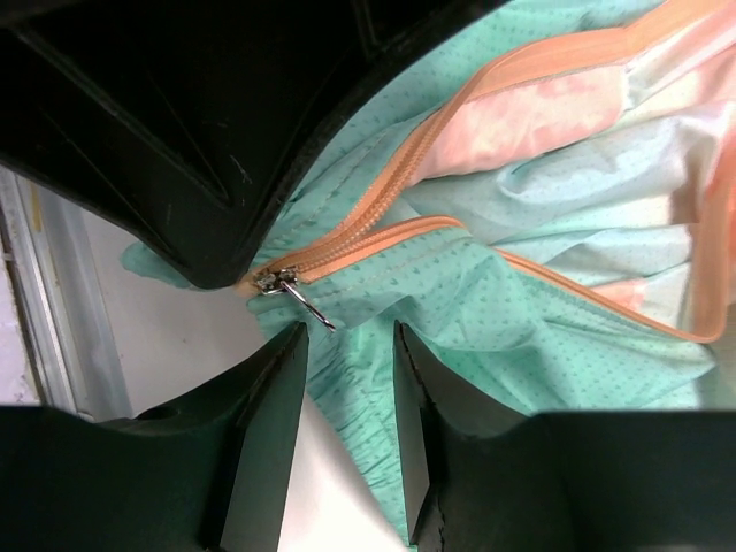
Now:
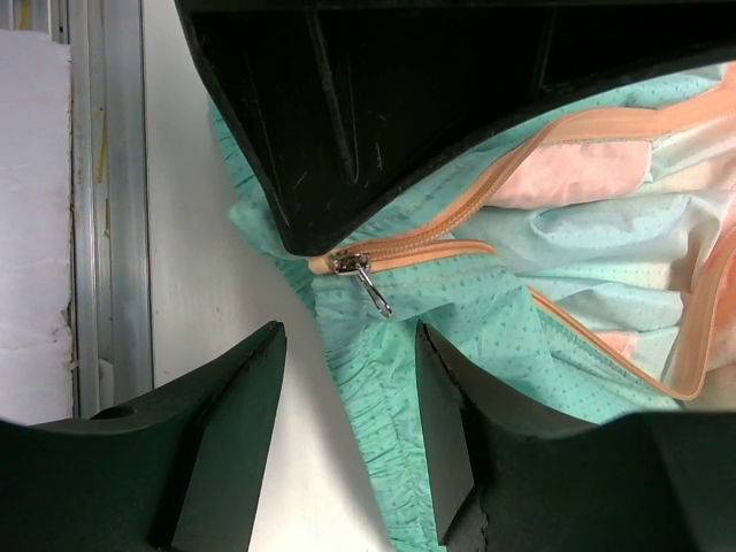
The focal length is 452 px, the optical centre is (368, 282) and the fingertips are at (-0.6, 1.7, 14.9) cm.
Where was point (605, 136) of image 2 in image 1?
[565, 69]
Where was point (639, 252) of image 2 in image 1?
[631, 190]
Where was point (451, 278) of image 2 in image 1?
[402, 269]
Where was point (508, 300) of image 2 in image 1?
[482, 273]
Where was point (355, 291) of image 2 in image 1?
[297, 306]
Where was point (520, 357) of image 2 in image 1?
[510, 330]
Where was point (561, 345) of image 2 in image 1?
[560, 309]
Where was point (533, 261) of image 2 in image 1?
[511, 226]
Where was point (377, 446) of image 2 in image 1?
[371, 455]
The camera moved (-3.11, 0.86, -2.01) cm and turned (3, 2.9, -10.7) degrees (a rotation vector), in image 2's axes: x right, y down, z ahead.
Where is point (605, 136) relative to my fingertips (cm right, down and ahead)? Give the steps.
Same point in image 1: (565, 69)
Lens distortion: small
With the camera's turn undone = (565, 69) rotated by (-3, -2.9, 10.7) degrees = (567, 138)
Parallax in x = 567 - 605 = -38 px
Pixels from centre = 567 - 368 = 199 px
Depth = (focal length * move right - pixels from centre * move ahead) / parallax = (452 * (-3.11) - 199 * (-2.01)) / (-38) = (-1405.72 - (-399.99)) / (-38) = -1005.73 / (-38) = 26.5 cm
Right of the camera ≈ 14.1 cm
Down from the camera ≈ -8.7 cm
From the fingertips = (right, down, depth) - fingertips = (14.1, -8.7, 26.5) - (-0.6, 1.7, 14.9) = (14.7, -10.4, 11.6) cm
Would the fingertips close on that exact spot? no
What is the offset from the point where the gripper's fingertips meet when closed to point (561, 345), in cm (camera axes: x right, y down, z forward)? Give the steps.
Same point in image 1: (560, 309)
Lens distortion: small
With the camera's turn undone = (560, 309) rotated by (-3, -2.9, 10.7) degrees = (524, 365)
Parallax in x = 524 - 561 = -37 px
Pixels from centre = 524 - 368 = 156 px
Depth = (focal length * move right - pixels from centre * move ahead) / parallax = (452 * (-3.11) - 156 * (-2.01)) / (-37) = (-1405.72 - (-313.56)) / (-37) = -1092.16 / (-37) = 29.5 cm
Right of the camera = (x - centre x) * depth / focal length = (561 - 368) * 29.5 / 452 = 12.6 cm
Down from the camera = (y - centre y) * depth / focal length = (345 - 282) * 29.5 / 452 = 4.1 cm
From the fingertips = (right, down, depth) - fingertips = (12.6, 4.1, 29.5) - (-0.6, 1.7, 14.9) = (13.2, 2.4, 14.6) cm
Would the fingertips close on that exact spot? no
